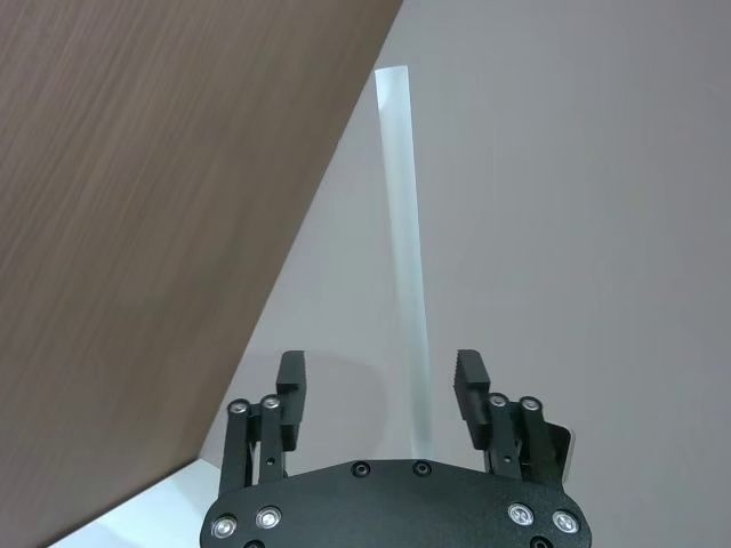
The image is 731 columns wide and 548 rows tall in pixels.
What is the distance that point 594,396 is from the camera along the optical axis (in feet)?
2.10

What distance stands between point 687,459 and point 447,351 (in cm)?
34.9

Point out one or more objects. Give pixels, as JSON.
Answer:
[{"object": "straw", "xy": [407, 285]}]

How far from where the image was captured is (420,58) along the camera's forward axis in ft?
2.41

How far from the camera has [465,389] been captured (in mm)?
167

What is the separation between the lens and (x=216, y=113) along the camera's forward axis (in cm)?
42.4

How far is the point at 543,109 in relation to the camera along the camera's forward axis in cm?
68.6

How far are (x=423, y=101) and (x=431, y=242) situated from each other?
0.764ft

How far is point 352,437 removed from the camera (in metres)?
0.71

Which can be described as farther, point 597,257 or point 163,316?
point 597,257

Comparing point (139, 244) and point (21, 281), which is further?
point (139, 244)

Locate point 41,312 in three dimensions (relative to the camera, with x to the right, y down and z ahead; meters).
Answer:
(-0.238, 0.027, 0.327)

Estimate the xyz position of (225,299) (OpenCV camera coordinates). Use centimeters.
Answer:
(-18.7, 3.2, 60.4)

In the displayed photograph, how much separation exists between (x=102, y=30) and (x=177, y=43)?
70mm

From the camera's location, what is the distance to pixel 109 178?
0.34 m

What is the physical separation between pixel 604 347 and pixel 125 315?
61.4 centimetres

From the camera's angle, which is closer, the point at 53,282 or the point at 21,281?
the point at 21,281

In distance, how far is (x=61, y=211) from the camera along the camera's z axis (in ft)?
1.01
